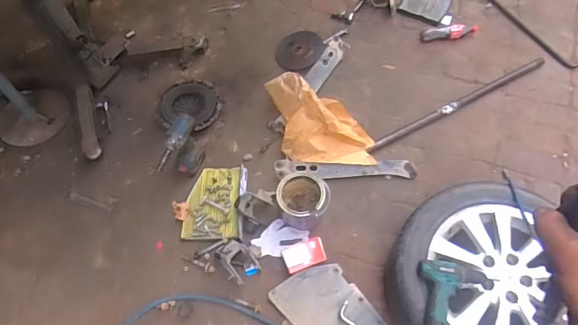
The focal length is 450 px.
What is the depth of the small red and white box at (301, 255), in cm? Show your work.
Edge pixels: (284, 262), (323, 246)
Real size ≈ 13.2 cm
Apparent size = sqrt((323 - 284)^2 + (262 - 246)^2) = 42 px
Depth = focal length * real size / apparent size = 450 * 13.2 / 42 = 141.4 cm
